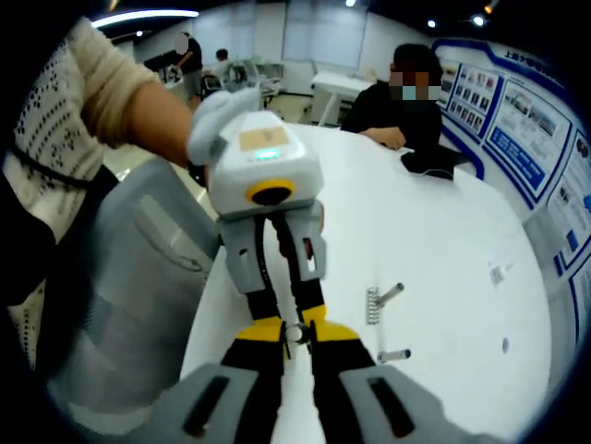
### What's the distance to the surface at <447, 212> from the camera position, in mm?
393 mm.

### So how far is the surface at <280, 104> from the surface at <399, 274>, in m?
3.944 m.

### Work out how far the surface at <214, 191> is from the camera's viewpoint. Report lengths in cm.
10.0 cm.

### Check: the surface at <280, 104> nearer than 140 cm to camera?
No.

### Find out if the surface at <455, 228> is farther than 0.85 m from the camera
No.

